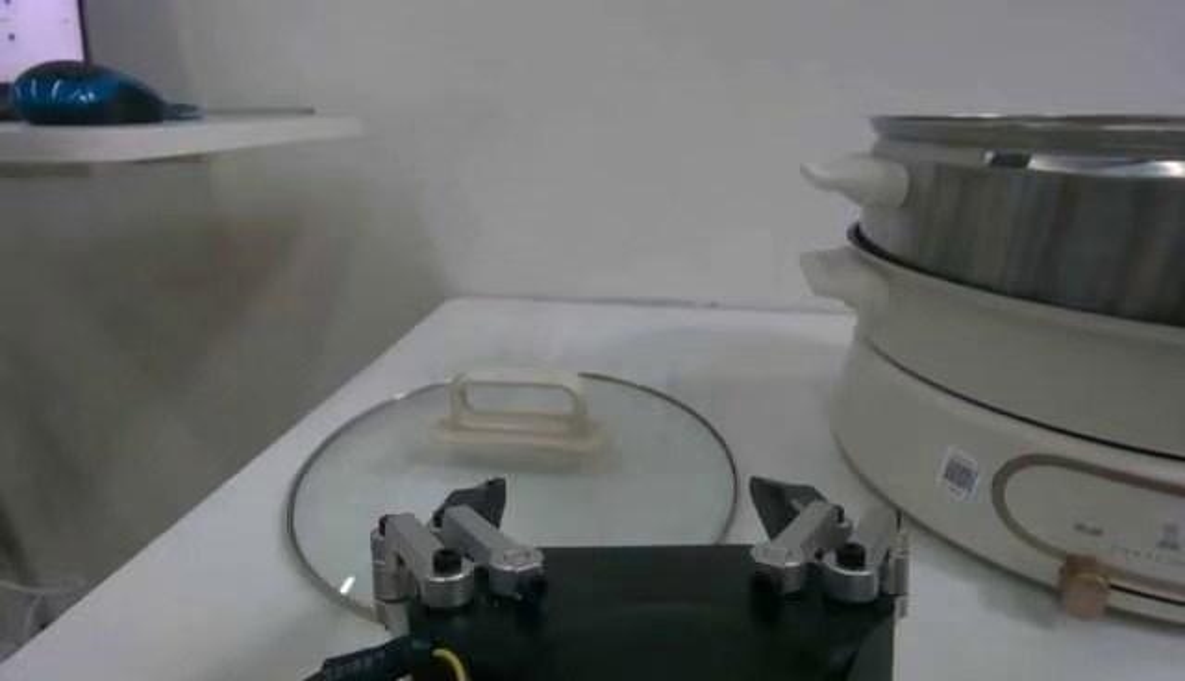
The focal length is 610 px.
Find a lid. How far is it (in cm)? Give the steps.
Location: (611, 459)
Opposite edges: (288, 522), (715, 431)
Apparent size = sqrt((715 - 288)^2 + (522 - 431)^2) = 437 px
Real size ≈ 28.6 cm
Distance from the camera = focal length * real size / apparent size = 610 * 28.6 / 437 = 39.9 cm
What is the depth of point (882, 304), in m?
0.34
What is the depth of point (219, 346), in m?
0.84
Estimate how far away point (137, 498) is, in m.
0.97
